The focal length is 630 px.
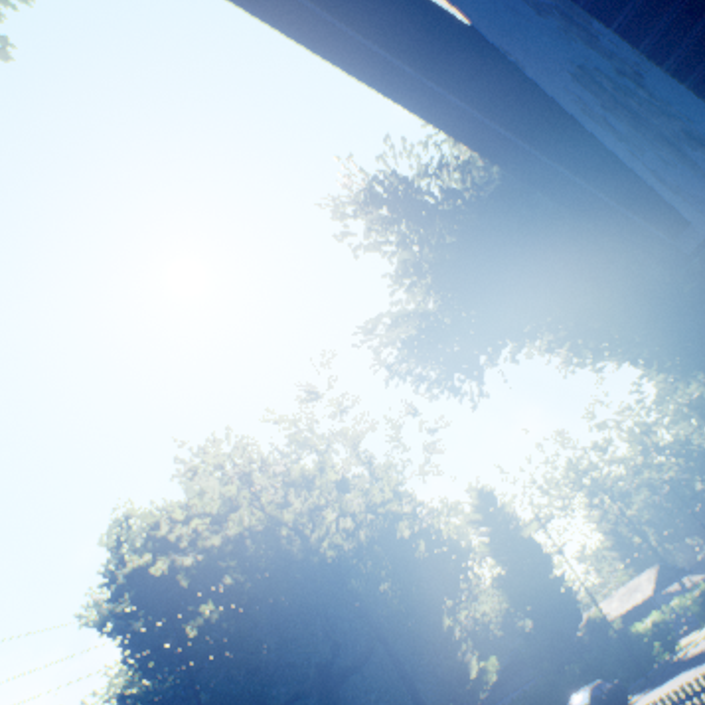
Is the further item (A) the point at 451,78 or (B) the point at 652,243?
(B) the point at 652,243

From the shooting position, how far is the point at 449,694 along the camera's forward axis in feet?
233

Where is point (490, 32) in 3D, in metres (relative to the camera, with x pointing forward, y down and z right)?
(1.75, -0.88, 0.39)

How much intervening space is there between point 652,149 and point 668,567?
75.8 m

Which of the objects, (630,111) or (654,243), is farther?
(654,243)

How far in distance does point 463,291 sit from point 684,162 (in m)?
24.9

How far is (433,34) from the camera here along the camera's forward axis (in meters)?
3.20

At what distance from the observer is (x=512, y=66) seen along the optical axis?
3.34 m

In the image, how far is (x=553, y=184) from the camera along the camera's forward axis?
369 cm

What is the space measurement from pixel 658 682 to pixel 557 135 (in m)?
36.5

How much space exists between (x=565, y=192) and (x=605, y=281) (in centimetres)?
2514

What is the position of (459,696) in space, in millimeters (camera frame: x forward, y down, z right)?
(72239, 40417, 12765)

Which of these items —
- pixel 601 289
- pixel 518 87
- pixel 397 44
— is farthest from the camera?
pixel 601 289

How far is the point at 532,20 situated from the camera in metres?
1.66

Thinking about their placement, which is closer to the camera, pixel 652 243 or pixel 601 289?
pixel 652 243

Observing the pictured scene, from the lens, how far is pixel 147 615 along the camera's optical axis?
6211cm

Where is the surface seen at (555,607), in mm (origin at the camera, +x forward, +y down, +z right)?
(47090, 19673, 15821)

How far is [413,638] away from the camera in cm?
6786

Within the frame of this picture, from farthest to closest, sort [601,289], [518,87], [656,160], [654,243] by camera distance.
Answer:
[601,289] > [654,243] > [518,87] > [656,160]

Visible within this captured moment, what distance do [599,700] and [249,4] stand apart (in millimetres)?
34384

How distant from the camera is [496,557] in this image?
167 ft

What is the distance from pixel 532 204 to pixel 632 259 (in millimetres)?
4690

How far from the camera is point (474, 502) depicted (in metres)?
51.4
